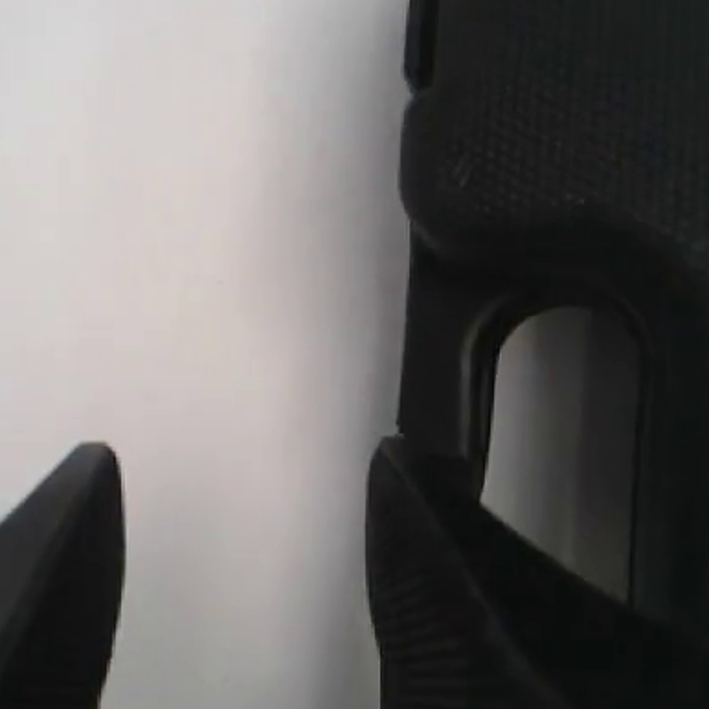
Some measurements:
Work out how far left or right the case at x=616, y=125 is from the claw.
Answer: Right: 2.2 inches.
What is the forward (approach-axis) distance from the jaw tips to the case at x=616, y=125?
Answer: Around 1.3 inches.
